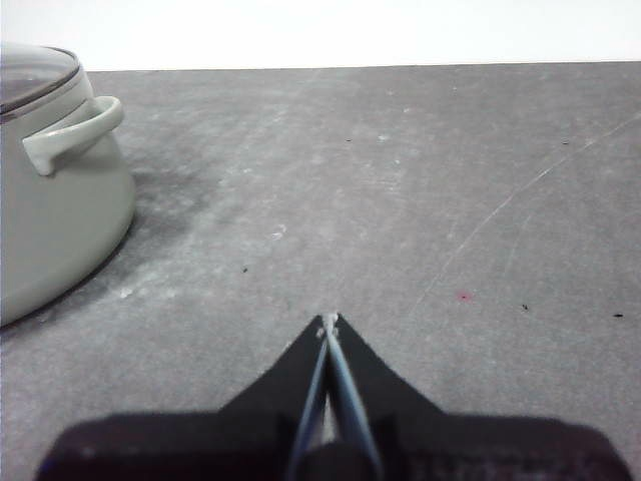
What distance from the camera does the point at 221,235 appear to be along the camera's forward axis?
1.247ft

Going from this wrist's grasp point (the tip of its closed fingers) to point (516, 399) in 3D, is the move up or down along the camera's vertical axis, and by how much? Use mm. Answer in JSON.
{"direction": "down", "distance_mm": 57}

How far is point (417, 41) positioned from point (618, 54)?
28.6 centimetres

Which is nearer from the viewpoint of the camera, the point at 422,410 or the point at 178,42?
the point at 422,410

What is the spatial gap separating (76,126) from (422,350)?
24.3 centimetres

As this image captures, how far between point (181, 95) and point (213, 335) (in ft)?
1.715

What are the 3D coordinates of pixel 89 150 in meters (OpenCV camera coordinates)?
(-0.163, -0.060, 0.310)

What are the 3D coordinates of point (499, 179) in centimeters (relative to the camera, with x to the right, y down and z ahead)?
(15.5, -5.4, 41.1)

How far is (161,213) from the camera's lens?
0.418m

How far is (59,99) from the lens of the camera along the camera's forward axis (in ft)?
0.952

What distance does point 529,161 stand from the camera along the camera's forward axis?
1.416 ft

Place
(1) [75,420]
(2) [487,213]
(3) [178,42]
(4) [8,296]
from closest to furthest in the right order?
(1) [75,420] < (4) [8,296] < (2) [487,213] < (3) [178,42]

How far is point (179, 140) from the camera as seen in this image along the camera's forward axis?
55.5 cm

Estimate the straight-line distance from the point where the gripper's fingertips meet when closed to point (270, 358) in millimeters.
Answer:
148

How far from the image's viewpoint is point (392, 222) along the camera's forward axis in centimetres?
37.2

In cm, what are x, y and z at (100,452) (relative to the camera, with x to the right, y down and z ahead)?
(-2.6, 2.4, 5.2)

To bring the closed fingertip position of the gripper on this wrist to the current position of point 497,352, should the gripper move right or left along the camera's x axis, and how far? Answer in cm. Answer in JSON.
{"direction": "right", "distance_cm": 9.6}

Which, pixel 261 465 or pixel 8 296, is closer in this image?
pixel 261 465

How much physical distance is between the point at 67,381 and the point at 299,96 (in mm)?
490

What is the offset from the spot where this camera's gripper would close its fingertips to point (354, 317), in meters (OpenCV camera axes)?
(0.017, 0.025, 0.158)

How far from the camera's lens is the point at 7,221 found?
26.7 centimetres

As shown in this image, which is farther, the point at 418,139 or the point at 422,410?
the point at 418,139

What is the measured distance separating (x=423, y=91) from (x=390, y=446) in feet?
2.012

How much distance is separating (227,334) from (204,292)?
4.8 cm

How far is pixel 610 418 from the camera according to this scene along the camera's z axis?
0.725 feet

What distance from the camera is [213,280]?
33.4cm

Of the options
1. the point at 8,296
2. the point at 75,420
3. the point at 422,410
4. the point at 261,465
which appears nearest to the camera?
the point at 261,465
